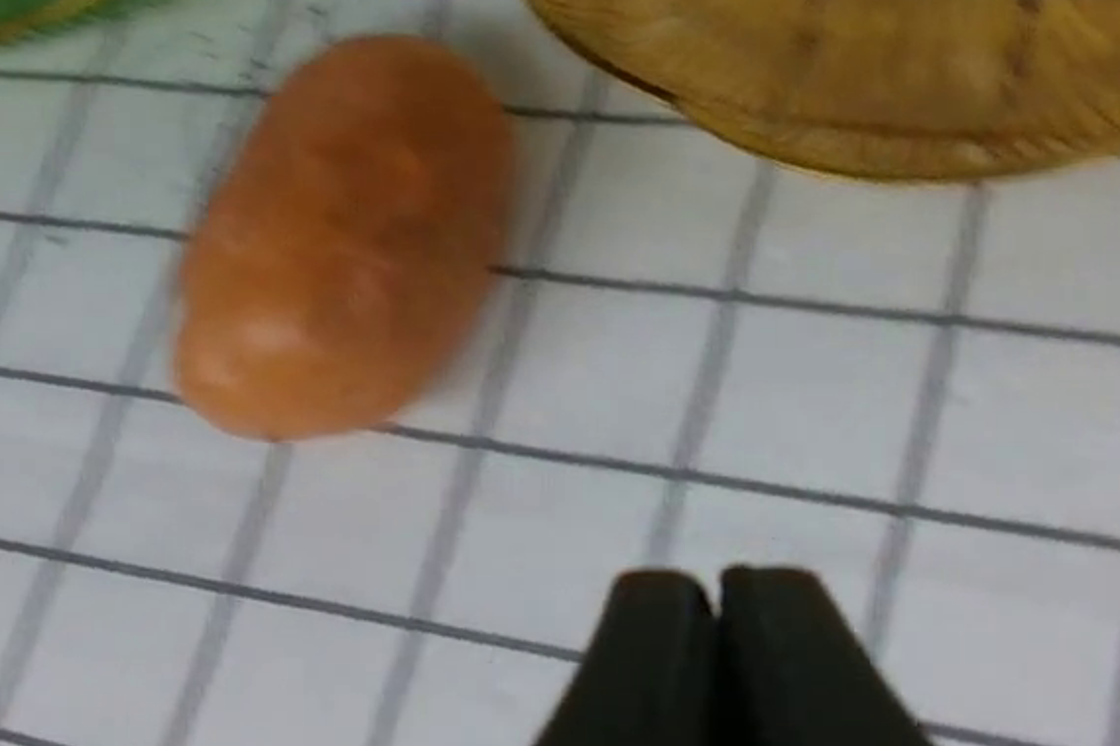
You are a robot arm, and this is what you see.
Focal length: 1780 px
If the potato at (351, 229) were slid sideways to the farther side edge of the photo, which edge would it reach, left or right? Right
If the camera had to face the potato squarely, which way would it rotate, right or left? Left
